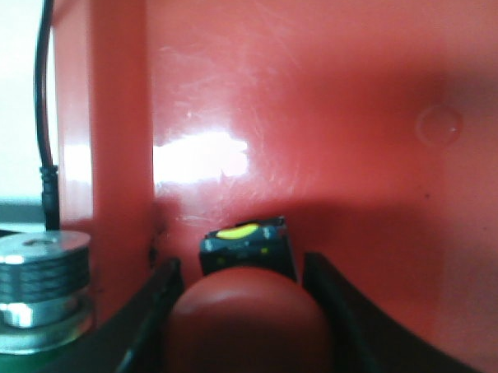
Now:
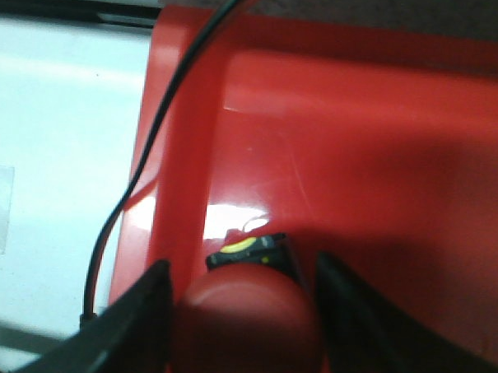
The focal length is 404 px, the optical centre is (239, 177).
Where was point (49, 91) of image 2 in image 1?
out of view
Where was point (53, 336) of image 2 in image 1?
[14, 212]
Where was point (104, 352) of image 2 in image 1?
on the gripper
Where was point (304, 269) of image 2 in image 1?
on the gripper
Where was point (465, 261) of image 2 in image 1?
[424, 54]
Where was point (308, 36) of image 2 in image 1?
out of view
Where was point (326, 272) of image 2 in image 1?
on the gripper
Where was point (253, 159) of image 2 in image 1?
out of view
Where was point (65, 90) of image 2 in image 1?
out of view
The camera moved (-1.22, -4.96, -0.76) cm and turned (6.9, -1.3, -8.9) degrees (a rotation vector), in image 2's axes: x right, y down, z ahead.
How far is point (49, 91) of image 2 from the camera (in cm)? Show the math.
In image 1: out of view, so can't triangulate
Depth by eye ~ 18.8 cm
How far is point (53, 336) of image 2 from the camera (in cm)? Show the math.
In image 1: (14, 212)
Lens distortion: small
Corrected for the turn = (14, 212) rotated by (-6.9, 1.3, 8.9) degrees = (17, 226)
Disparity in y = 226 - 336 = -110 px
Pixels from centre = 226 - 177 = 49 px
Depth = (focal length * move down - pixels from centre * move ahead) / disparity = (404 * (-4.96) - 49 * (-0.76)) / (-110) = (-2003.84 - (-37.24)) / (-110) = -1966.6 / (-110) = 17.9 cm
